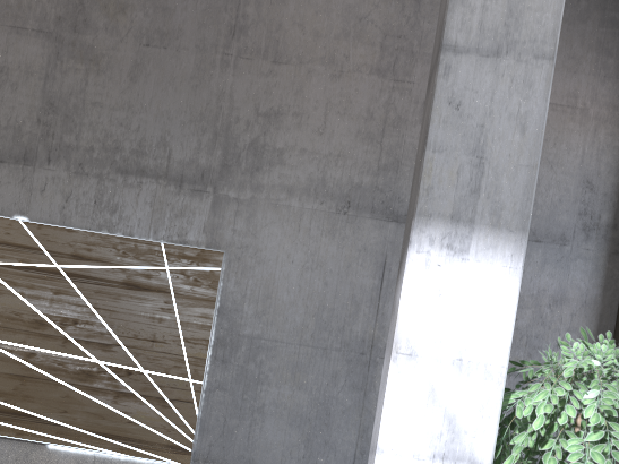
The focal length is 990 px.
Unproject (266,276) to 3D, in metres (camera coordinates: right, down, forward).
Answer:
(-0.30, 0.31, 6.99)

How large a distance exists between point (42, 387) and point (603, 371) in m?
4.39

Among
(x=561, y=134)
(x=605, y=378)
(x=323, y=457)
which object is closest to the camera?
(x=605, y=378)

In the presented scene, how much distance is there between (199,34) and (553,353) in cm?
429

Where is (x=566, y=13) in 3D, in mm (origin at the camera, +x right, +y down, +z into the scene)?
(1774, -1476, 7362)

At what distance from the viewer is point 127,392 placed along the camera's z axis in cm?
680

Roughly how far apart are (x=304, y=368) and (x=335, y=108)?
6.01 ft

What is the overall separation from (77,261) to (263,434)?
1.77 metres

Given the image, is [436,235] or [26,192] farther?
[26,192]

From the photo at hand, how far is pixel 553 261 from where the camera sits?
699cm

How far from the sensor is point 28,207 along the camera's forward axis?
280 inches

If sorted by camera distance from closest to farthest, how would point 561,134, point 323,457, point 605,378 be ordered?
point 605,378
point 323,457
point 561,134

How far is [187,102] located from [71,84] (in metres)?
0.83

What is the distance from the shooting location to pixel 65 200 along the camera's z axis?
7.12 meters

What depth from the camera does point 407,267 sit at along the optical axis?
11.6ft

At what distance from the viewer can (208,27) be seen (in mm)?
7373

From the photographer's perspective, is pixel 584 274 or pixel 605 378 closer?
pixel 605 378

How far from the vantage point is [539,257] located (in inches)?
276

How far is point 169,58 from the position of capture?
733 cm

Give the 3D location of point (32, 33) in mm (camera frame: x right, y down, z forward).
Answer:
(-1967, -1378, 7385)

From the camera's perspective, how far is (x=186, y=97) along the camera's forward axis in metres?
7.27

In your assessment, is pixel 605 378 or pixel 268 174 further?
pixel 268 174

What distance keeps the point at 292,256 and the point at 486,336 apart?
11.9 feet
